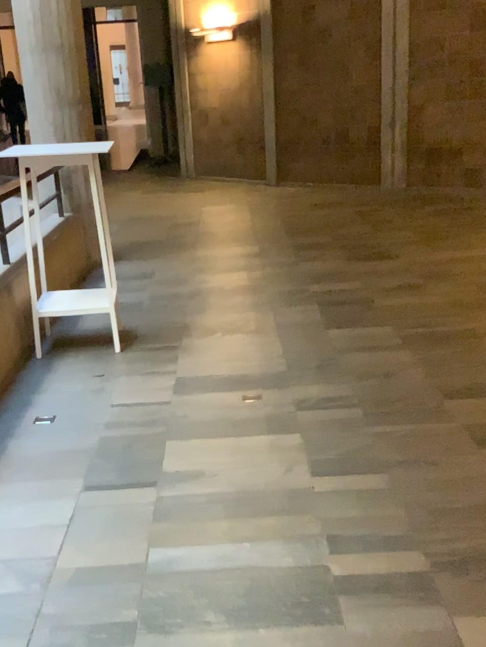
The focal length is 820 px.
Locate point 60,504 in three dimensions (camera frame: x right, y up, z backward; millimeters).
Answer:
(-694, -687, -3103)

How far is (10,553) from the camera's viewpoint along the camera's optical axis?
2771 millimetres

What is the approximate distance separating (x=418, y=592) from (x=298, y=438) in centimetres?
117

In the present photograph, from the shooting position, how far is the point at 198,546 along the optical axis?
2.78 meters

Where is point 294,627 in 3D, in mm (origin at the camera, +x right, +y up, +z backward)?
(149, -872, -2346)

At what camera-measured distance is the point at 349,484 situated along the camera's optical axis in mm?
3145

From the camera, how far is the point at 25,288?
471 cm

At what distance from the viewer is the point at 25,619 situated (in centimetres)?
242

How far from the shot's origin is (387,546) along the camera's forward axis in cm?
272

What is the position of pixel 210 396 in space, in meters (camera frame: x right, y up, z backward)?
(-0.16, -0.36, -4.08)

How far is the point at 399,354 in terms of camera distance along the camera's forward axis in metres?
4.52

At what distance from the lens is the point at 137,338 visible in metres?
4.98

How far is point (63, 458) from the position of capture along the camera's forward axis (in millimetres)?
3495
